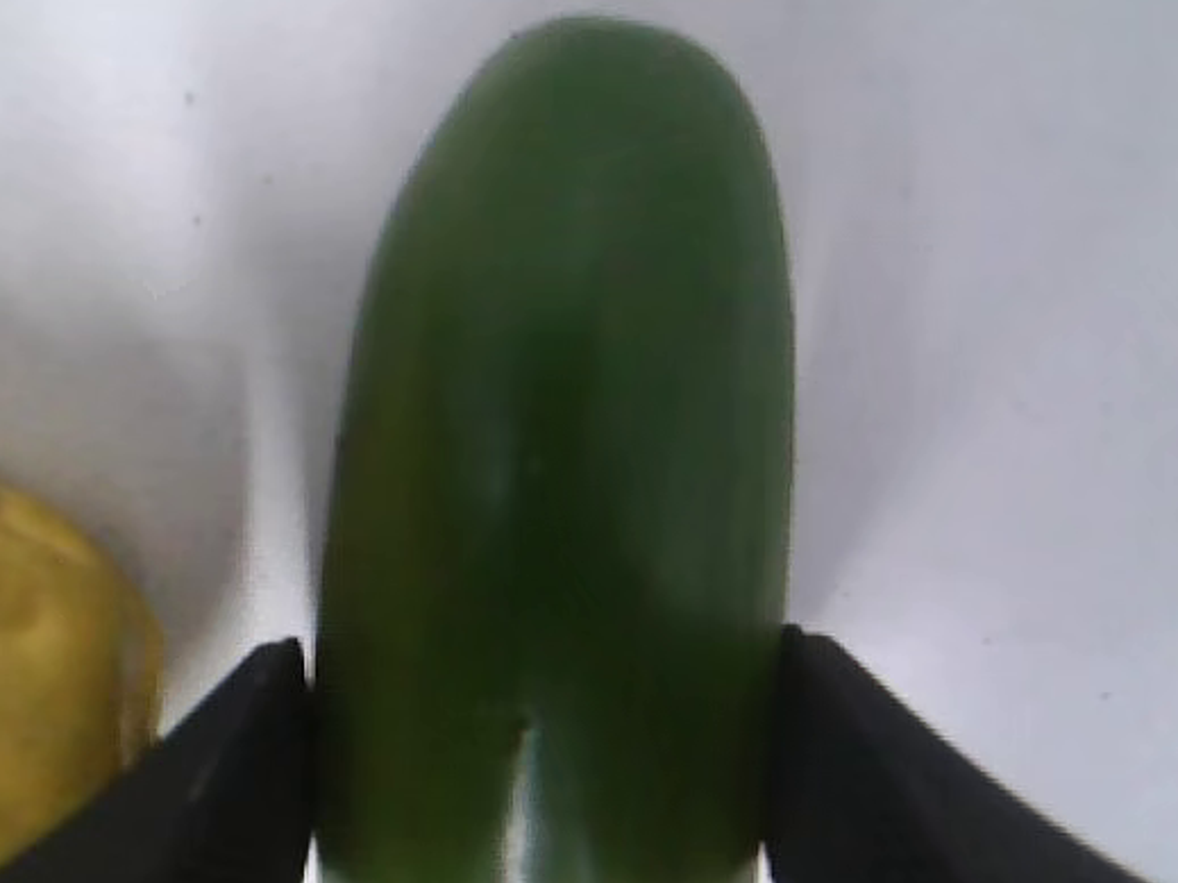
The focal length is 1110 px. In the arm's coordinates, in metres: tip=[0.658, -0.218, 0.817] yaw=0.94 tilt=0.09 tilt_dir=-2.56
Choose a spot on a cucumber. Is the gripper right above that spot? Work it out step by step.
Cucumber: at (557, 545)
Going straight down, the gripper lands at: (539, 702)
Offset right in the image: about 0.003 m
Offset up in the image: about 0.028 m
Image right, in the arm's axes = (cos(yaw), sin(yaw)) = (cos(0.94), sin(0.94)) = (0.590, 0.808)
Image up, in the arm's axes = (-sin(yaw), cos(yaw)) = (-0.808, 0.590)
Move = offset right * image right + offset up * image up = 0.003 * (0.590, 0.808) + 0.028 * (-0.808, 0.590) = (-0.021, 0.019) m
Target = tip + move = (0.658, -0.218) + (-0.021, 0.019) = (0.637, -0.199) m
Distance to move = sqrt((-0.021)^2 + 0.019^2) = 0.028 m
Lined up (within 0.02 m)? 0.028 >= 0.02, so no
